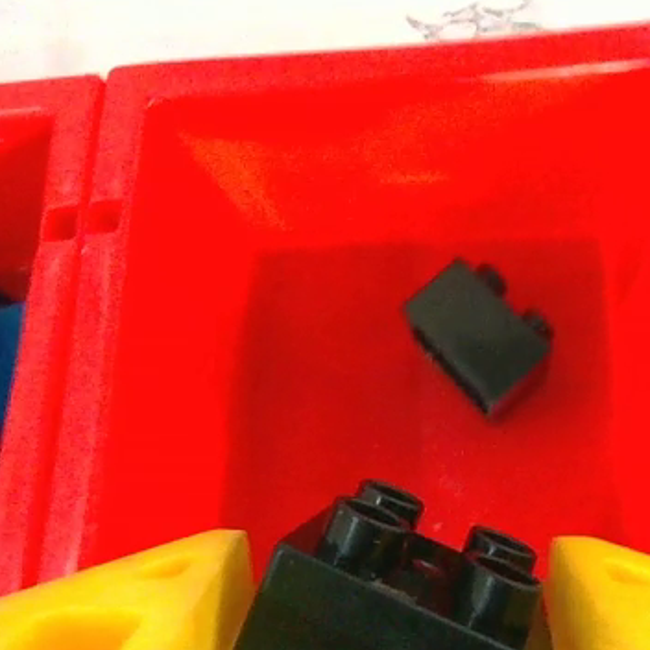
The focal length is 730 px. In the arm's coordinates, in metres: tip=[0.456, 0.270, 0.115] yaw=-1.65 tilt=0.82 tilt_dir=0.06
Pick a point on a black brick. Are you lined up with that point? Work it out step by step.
Black brick: pixel (392, 628)
Spot straight below the gripper: (399, 572)
Gap right in the image ≈ 0.002 m
Gap up in the image ≈ -0.006 m
Image right, in the arm's axes = (cos(yaw), sin(yaw)) = (cos(-1.65), sin(-1.65)) = (-0.079, -0.997)
Image up, in the arm's axes = (-sin(yaw), cos(yaw)) = (0.997, -0.079)
Move = gap right × image right + gap up × image up = 0.002 × (-0.079, -0.997) + (-0.006) × (0.997, -0.079) = (-0.006, -0.002) m
Goal = tip + move = (0.456, 0.270) + (-0.006, -0.002) = (0.450, 0.268) m
Length of the move = √((-0.006)² + (-0.002)²) = 0.006 m
Lined up (within 0.02 m)? 0.006 < 0.02, so yes
